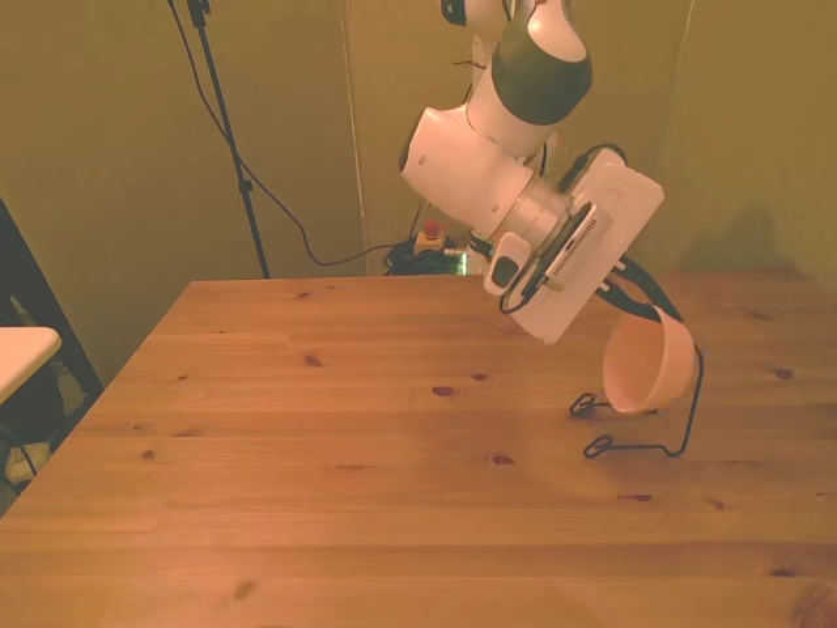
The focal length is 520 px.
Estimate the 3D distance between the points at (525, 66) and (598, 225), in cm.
17.1
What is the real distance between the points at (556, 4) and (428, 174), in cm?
22.1
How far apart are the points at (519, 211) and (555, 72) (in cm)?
12.7
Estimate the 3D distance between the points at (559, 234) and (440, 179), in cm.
13.3
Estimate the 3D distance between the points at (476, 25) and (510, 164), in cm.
26.9
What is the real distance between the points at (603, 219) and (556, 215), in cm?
5.5
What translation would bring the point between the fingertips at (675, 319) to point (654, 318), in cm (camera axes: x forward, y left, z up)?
-0.9, 2.7, 0.1
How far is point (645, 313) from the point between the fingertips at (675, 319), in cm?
3.8
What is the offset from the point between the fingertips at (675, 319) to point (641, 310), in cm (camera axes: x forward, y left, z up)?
-0.9, 4.1, 1.0
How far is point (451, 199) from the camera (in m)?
0.522
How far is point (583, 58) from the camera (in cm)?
48.2
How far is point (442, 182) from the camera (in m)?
0.515
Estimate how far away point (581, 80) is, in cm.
48.4
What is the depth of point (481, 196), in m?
0.513
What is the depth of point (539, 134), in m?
0.527
